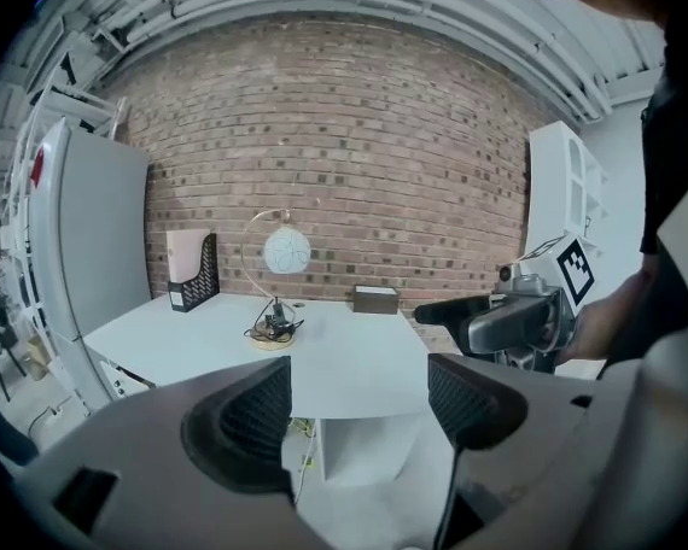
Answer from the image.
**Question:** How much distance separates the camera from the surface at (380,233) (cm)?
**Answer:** 83.1 cm

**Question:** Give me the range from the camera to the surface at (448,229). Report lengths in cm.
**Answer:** 83.6 cm

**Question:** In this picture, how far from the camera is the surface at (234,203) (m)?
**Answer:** 0.767 m

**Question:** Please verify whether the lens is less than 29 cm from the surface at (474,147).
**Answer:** no

